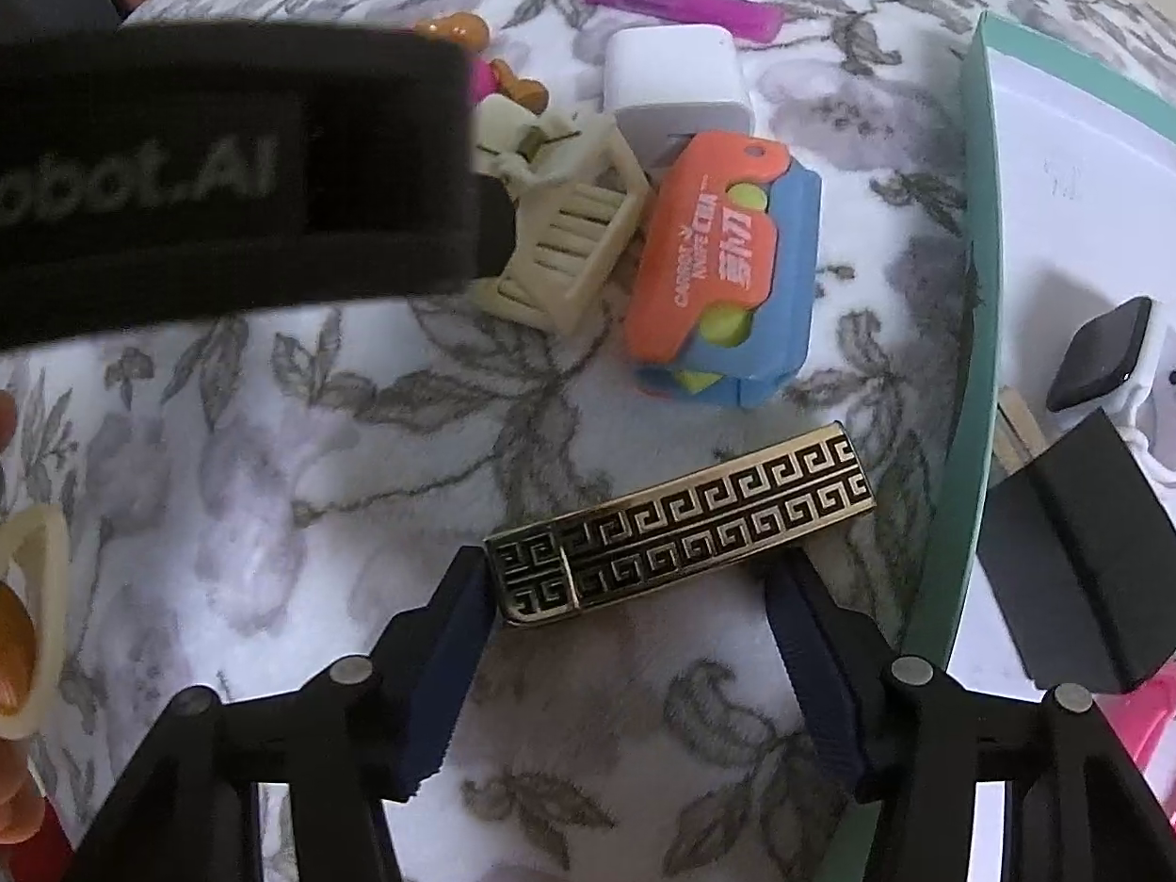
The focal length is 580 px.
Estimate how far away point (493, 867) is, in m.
0.10
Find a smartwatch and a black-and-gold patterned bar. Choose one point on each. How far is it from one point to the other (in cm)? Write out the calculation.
Smartwatch: pixel (1106, 354), depth ~ 10.1 cm
Black-and-gold patterned bar: pixel (684, 523), depth ~ 11.5 cm
Gap in the image plane ~ 10.7 cm
Depth gap = 11.5 - 10.1 = 1.4 cm
Straight-line distance = sqrt(gap in the image plane**2 + depth gap**2) = sqrt(10.7**2 + 1.4**2) = 10.8 cm
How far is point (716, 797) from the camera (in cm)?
10.5
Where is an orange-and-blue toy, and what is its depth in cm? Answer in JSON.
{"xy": [712, 260], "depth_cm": 12.5}
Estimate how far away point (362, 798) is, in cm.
4.9
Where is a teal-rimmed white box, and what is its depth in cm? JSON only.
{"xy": [979, 305], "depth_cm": 11.7}
